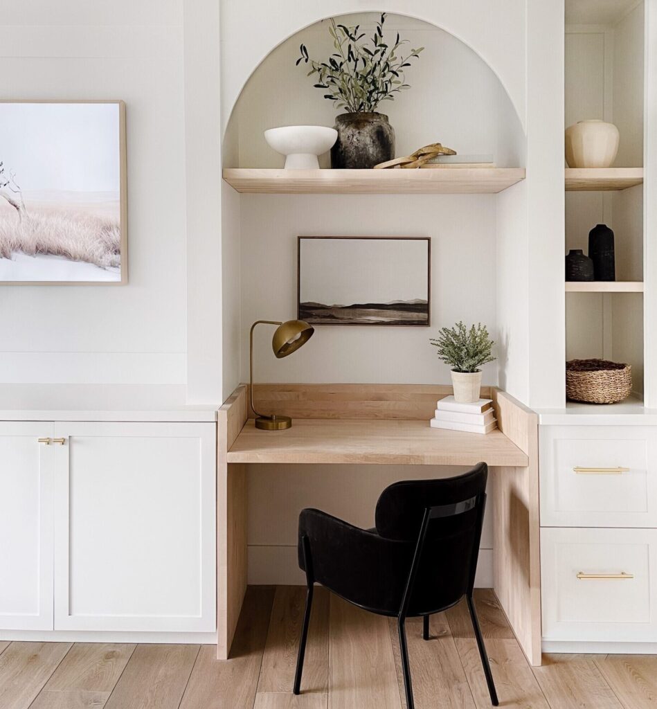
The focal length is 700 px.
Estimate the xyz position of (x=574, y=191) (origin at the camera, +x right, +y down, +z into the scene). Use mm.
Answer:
(1020, -677, 2916)

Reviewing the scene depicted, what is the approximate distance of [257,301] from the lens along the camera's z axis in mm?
3053

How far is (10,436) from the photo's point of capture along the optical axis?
2.46m

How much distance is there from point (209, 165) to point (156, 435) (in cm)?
99

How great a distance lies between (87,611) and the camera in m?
2.49

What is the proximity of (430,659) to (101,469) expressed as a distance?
4.36 feet

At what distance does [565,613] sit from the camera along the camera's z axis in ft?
7.91

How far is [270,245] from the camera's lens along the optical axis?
3.03m

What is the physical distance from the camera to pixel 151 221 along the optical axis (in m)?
2.96

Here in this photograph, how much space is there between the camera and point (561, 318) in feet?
8.29

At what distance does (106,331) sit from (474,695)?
2.00m

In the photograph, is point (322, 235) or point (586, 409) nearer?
point (586, 409)

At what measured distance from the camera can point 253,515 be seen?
3092 mm

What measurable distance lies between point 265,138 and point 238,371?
3.20ft

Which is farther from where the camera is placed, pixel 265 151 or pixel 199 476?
pixel 265 151

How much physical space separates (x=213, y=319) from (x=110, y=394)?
1.80ft

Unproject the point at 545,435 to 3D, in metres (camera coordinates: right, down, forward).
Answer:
(0.74, 0.27, 2.39)

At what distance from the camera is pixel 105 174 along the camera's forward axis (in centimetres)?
292

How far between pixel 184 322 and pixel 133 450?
2.39 ft

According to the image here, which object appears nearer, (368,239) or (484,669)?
(484,669)

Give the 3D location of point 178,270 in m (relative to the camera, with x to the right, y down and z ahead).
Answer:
(-0.64, -0.36, 2.98)
